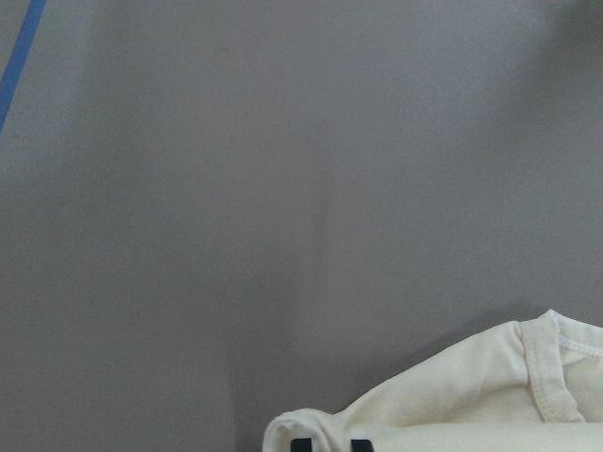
Next, the distance between the surface at (409, 246) and the surface at (558, 119). I need it in m. No need to be exact. Answer in JSON. Answer: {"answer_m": 0.13}
What is the depth value of the surface at (201, 62) (m)? No need to be exact. Answer in JSON. Answer: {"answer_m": 0.27}
Distance of the surface at (409, 246) from the lens (m)? No need to be exact. Answer in JSON. Answer: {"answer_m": 0.24}
Does the surface at (519, 47) appear closer to the camera than the surface at (339, 438) in this picture? Answer in JSON. Answer: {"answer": false}
Give the depth of the surface at (244, 96) relative to the camera. I need it in m. No need to be exact. Answer in JSON. Answer: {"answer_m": 0.26}
Say the depth of the surface at (558, 119). I need it in m. No need to be exact. Answer in JSON. Answer: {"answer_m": 0.27}
